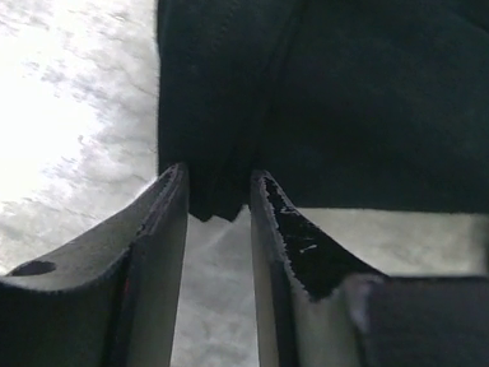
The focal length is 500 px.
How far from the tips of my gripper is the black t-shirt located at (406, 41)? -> About 7.7 cm
